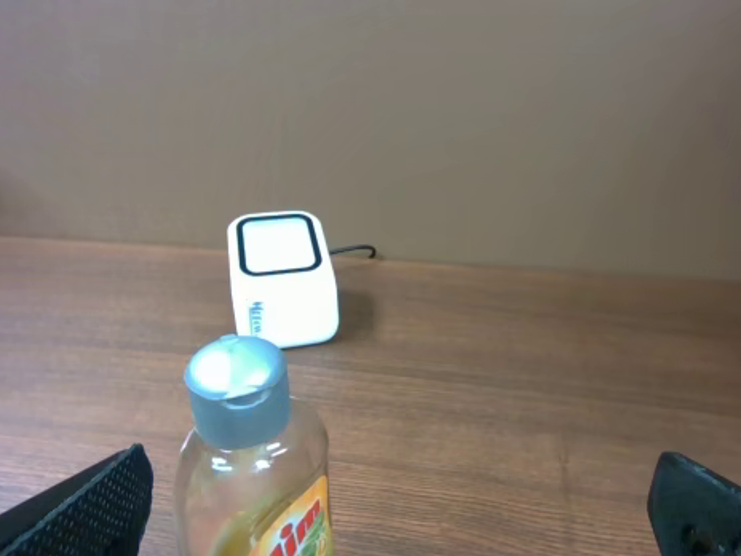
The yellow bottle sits 86 millimetres from the gripper's fingertips.
